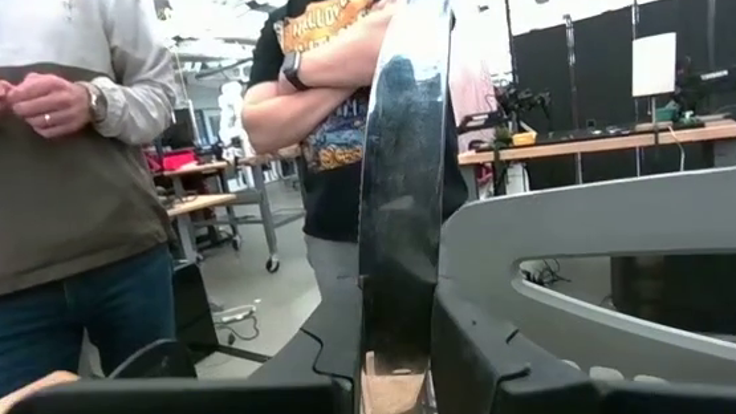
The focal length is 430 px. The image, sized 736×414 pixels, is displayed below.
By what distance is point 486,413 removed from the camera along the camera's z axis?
62 millimetres

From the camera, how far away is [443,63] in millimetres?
91

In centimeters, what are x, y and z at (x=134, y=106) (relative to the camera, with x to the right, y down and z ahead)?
(-35.3, -15.1, 63.5)

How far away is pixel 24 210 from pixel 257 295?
2.187 meters

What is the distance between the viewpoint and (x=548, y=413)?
0.153ft

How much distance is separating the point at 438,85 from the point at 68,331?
2.388 feet

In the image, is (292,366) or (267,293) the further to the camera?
(267,293)

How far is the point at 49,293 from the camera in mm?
589

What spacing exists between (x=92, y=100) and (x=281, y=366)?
0.654 m

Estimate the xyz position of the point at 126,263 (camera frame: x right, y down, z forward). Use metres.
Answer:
(-0.374, 0.087, 0.644)

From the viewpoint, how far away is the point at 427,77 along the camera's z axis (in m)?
0.091

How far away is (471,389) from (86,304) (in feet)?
2.318

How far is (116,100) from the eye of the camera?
1.969ft

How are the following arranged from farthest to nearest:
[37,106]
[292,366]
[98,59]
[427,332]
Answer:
[98,59] > [37,106] > [427,332] > [292,366]

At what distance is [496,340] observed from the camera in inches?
2.77

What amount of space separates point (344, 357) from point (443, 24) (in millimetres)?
70

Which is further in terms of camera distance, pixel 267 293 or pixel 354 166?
pixel 267 293

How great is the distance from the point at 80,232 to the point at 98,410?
26.83 inches

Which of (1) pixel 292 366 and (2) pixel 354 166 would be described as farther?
(2) pixel 354 166

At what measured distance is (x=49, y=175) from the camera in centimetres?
57.6

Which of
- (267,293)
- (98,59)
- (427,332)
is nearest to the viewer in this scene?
(427,332)

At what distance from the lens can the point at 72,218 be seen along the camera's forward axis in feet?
1.925

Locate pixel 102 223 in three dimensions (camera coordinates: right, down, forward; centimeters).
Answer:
(-39.0, 2.4, 61.1)
